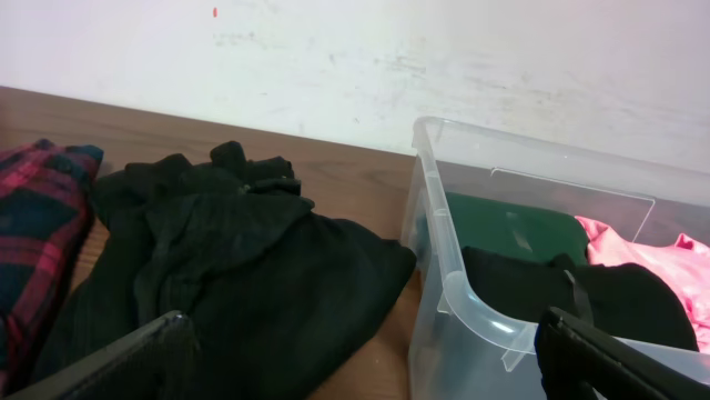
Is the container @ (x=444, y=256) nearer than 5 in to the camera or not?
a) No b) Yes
a
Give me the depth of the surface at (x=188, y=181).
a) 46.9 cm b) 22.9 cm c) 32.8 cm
c
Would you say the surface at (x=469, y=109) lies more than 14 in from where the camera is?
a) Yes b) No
a
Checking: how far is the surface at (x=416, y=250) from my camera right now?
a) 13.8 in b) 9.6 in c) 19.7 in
a
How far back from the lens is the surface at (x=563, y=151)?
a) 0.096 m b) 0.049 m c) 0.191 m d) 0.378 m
d
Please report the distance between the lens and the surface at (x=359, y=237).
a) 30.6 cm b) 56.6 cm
a
